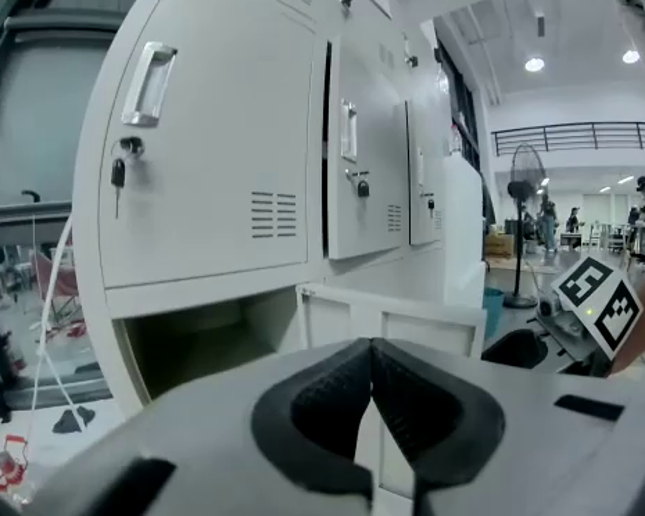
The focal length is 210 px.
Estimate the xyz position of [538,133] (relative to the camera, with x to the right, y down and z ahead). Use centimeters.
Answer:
(528.9, -309.8, 293.8)

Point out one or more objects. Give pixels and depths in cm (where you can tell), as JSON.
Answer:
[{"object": "standing fan", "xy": [523, 182], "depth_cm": 119.8}, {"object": "handle", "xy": [147, 85]}]

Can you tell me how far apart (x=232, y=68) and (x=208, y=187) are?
168mm

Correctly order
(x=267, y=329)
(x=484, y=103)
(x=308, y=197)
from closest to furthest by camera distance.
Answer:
(x=308, y=197) → (x=267, y=329) → (x=484, y=103)

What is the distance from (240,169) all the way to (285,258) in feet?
0.44

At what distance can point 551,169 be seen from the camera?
306.7cm

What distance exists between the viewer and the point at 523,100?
2897 millimetres

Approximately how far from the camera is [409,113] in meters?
0.48

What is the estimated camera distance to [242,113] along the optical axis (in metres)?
0.24

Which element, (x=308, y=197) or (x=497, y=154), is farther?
(x=497, y=154)

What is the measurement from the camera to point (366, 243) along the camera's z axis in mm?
387

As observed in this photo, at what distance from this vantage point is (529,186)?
3.897 ft

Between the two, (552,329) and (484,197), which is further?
(484,197)

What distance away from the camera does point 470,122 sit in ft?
10.97

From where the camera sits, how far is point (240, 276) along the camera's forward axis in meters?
0.27

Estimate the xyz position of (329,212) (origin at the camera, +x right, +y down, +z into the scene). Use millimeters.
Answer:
(10, -72, 332)

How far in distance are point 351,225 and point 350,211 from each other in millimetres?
24

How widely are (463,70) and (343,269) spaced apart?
5.53 metres
